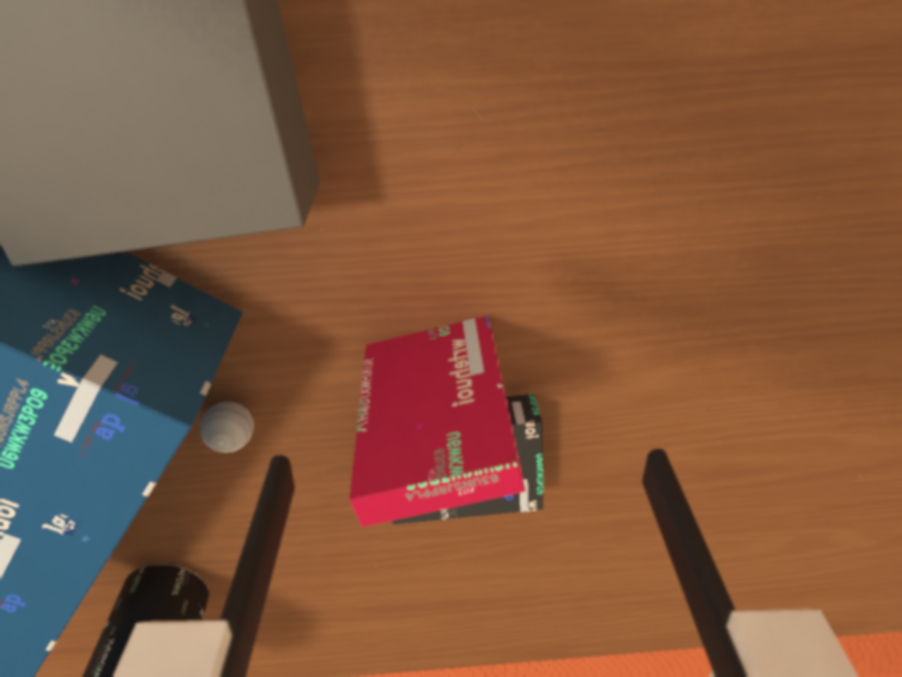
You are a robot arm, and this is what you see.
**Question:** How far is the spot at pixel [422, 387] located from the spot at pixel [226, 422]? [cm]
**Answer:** 11.0 centimetres

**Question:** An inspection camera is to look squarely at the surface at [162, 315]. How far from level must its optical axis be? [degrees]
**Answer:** 0°

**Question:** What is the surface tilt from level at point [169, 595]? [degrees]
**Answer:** 90°

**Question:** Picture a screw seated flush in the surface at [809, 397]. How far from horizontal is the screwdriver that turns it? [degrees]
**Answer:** 90°

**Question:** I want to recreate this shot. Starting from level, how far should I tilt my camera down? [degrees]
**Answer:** 58°

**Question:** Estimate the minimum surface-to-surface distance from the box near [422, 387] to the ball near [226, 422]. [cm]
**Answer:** 6.9 centimetres

